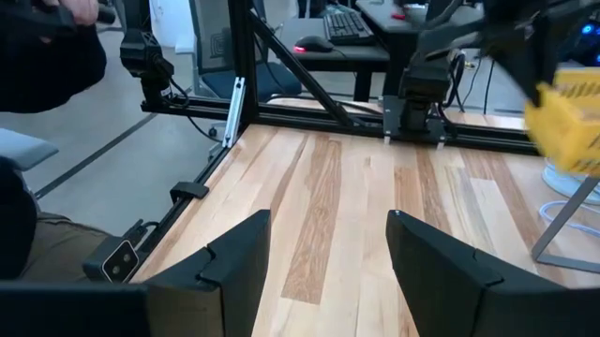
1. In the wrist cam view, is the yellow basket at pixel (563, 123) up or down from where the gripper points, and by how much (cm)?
up by 0.6 centimetres
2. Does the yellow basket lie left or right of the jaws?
right
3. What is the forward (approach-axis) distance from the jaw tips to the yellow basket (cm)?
15.0 centimetres
